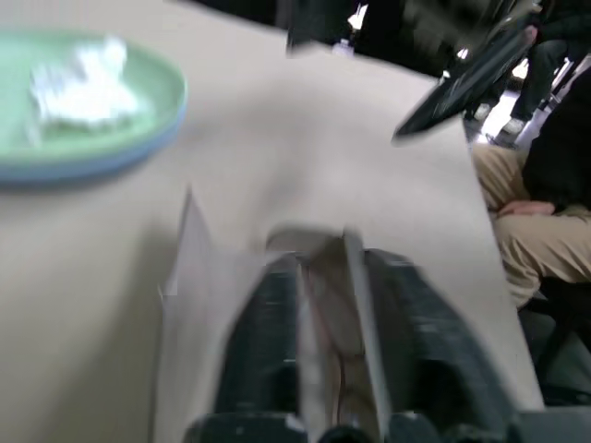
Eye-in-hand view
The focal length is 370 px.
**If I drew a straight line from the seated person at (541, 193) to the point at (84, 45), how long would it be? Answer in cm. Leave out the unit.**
107.5

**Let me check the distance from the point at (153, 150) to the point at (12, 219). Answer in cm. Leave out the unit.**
9.1

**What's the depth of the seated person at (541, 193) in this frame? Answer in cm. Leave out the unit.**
96.8

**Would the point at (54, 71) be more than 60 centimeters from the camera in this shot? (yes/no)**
no

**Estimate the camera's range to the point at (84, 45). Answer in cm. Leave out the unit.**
28.8

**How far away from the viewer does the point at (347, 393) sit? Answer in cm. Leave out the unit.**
14.8

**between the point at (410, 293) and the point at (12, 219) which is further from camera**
point at (12, 219)

